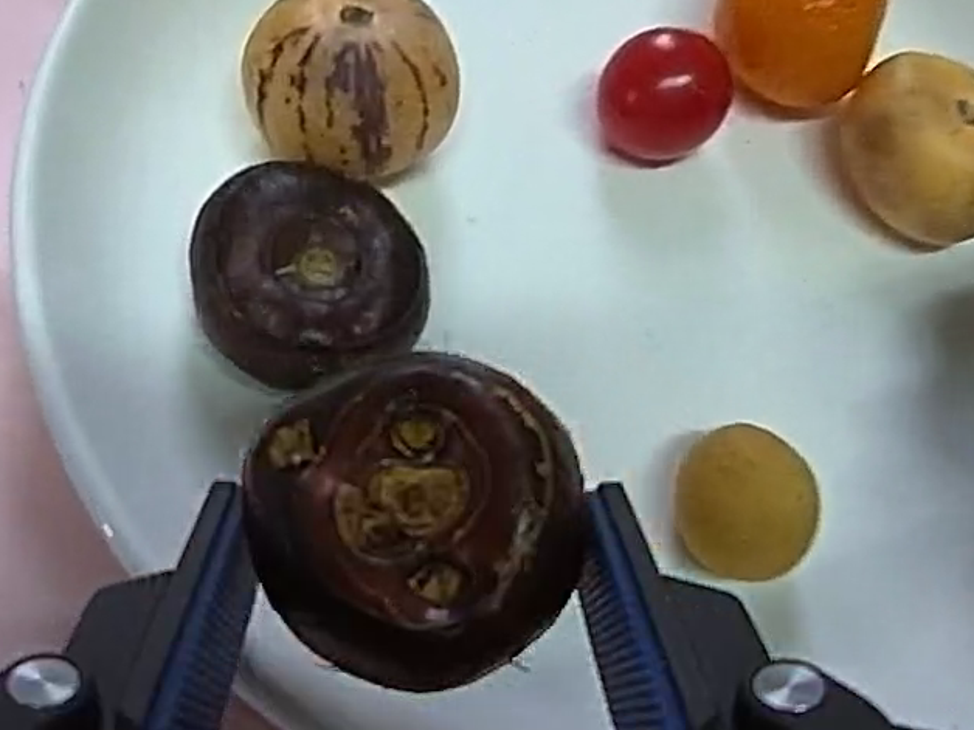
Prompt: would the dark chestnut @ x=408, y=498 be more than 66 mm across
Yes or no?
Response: no

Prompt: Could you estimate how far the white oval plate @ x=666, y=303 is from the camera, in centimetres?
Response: 19.4

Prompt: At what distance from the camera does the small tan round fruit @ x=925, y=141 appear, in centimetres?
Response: 18.5

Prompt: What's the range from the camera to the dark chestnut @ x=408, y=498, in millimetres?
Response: 102

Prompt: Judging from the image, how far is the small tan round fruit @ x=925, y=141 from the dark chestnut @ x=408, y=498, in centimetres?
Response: 14.9

